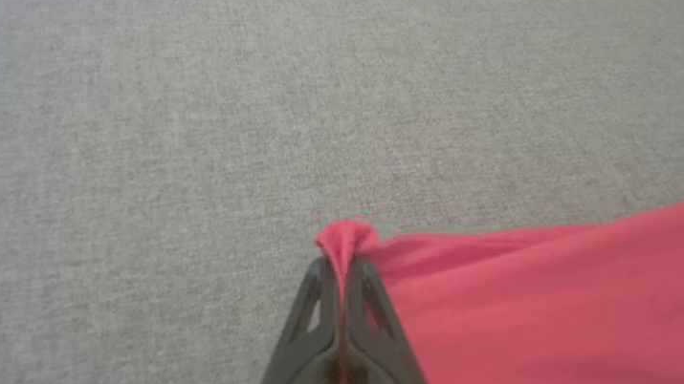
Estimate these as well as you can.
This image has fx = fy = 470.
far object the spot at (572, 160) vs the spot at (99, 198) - the spot at (572, 160)
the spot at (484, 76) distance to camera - 19.6 centimeters
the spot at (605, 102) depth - 19.6 centimeters
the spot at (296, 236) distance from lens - 13.9 centimeters
